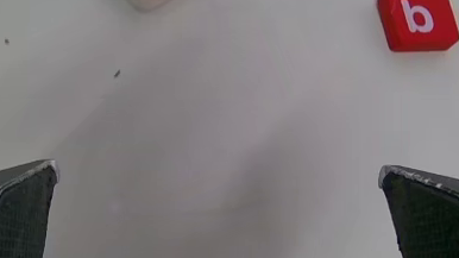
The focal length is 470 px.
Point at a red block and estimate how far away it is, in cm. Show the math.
Position in the image: (417, 19)
Endpoints: (382, 19), (455, 17)
Size in pixels = sqrt((455 - 382)^2 + (19 - 17)^2) = 73 px
Physical size: about 3.3 cm
Distance from the camera = focal length * physical size / size in pixels = 470 * 3.3 / 73 = 21.2 cm
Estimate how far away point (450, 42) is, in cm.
20.9
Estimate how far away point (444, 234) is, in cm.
7.8
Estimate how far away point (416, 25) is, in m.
0.210
